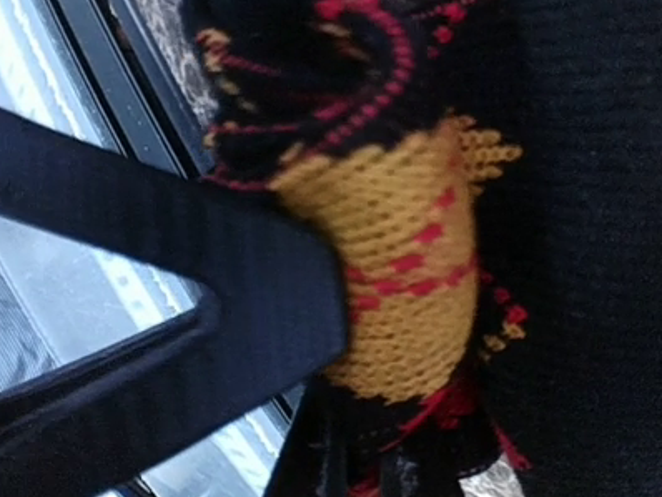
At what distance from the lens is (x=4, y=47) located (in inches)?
7.58

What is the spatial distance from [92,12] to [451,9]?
0.370 feet

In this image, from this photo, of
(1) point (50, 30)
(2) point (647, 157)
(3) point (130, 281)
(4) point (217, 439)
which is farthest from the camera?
(4) point (217, 439)

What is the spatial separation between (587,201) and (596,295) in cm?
1.1

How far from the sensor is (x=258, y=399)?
0.06 m

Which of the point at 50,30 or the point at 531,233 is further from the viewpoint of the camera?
the point at 50,30

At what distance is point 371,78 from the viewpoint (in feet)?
0.20

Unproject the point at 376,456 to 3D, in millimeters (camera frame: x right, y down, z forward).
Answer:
(5, 26, 67)

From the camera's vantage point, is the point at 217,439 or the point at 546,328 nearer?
the point at 546,328

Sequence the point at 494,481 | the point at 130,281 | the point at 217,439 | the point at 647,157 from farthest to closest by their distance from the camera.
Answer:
the point at 217,439
the point at 130,281
the point at 494,481
the point at 647,157

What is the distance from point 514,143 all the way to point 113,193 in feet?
0.15

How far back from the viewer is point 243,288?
0.06 m

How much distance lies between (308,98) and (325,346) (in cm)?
3.0

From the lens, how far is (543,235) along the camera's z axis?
0.212ft

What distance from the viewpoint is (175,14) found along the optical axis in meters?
0.11

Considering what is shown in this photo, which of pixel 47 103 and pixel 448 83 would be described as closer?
pixel 448 83

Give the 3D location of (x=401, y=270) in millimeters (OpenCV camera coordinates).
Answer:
(8, 2, 63)

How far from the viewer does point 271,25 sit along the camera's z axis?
70 mm

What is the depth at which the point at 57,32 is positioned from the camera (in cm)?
15.7

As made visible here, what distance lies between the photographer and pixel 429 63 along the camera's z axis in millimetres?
62

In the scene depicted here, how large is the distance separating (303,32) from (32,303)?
0.47 metres

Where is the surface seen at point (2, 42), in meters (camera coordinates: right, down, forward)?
(-0.133, -0.080, 0.192)

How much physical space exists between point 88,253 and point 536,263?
0.21 meters
